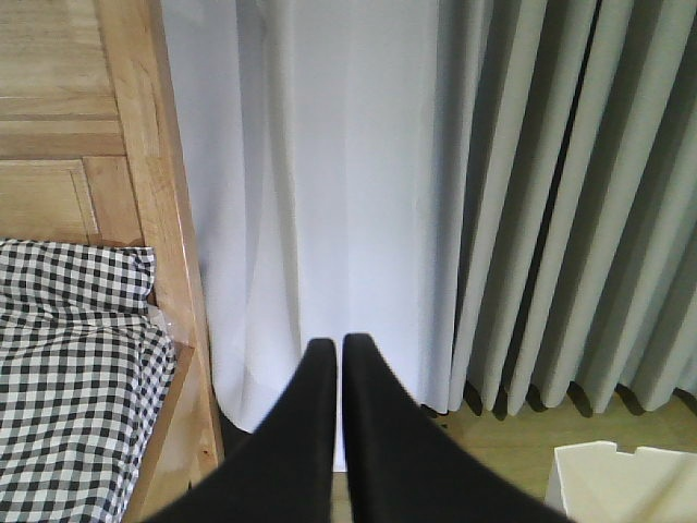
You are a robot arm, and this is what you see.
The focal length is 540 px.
When you look at this photo, can you tell me which of the two, the spot at pixel 594,148 or the spot at pixel 97,366, is positioned farther away from the camera that took it? Answer: the spot at pixel 594,148
how far between the spot at pixel 378,17 and the spot at pixel 85,203
(in centimetres) Answer: 51.6 centimetres
For this image, is the camera closer to the spot at pixel 634,331 or not, when compared with the spot at pixel 378,17? Yes or no? Answer: no
The spot at pixel 85,203 closer than the spot at pixel 15,404? Yes or no? Answer: no
Is the separation between the spot at pixel 180,300 and the camera under 200 centimetres? Yes or no? Answer: yes
